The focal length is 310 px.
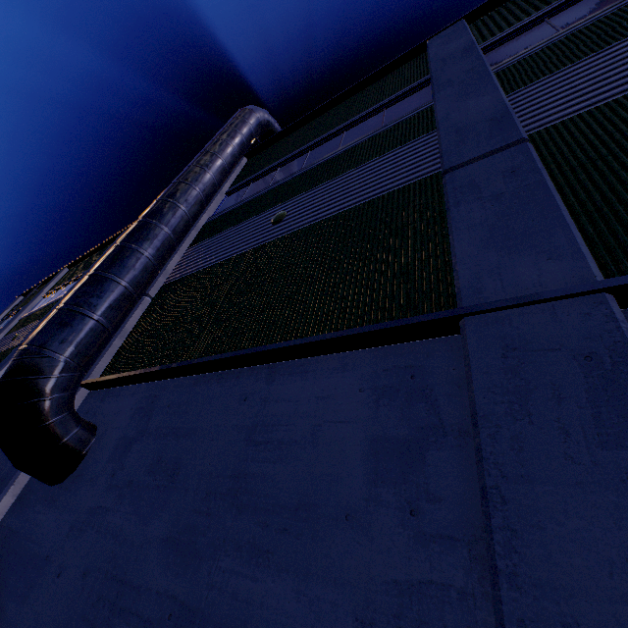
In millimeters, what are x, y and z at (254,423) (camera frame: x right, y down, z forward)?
(-650, 1197, 3436)

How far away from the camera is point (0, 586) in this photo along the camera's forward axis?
3967 millimetres

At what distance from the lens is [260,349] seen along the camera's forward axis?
3.77 metres

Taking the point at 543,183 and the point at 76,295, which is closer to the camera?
the point at 543,183

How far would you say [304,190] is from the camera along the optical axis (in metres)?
7.07

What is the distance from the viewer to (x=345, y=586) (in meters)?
2.09

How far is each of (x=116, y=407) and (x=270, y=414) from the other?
3498mm

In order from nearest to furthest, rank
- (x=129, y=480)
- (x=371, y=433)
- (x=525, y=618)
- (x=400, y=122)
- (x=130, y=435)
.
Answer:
1. (x=525, y=618)
2. (x=371, y=433)
3. (x=129, y=480)
4. (x=130, y=435)
5. (x=400, y=122)

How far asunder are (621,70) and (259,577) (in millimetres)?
6796

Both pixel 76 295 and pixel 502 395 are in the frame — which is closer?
pixel 502 395

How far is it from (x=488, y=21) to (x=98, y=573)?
41.8 feet

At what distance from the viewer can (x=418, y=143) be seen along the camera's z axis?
5582mm

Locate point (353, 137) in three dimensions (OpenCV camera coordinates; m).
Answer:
(1.01, -4.47, 7.96)

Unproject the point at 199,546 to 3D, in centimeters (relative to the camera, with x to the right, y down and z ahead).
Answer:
(-104, 210, 285)

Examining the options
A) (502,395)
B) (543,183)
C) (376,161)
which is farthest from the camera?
(376,161)

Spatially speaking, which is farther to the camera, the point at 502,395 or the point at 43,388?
the point at 43,388

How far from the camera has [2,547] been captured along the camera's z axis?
14.7 feet

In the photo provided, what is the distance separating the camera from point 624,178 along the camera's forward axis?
2930mm

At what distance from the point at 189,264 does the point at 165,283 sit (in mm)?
828

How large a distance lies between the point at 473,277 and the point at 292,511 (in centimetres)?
257

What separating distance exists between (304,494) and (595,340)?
2.40m

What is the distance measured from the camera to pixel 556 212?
2.82m

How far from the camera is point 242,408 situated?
368 centimetres
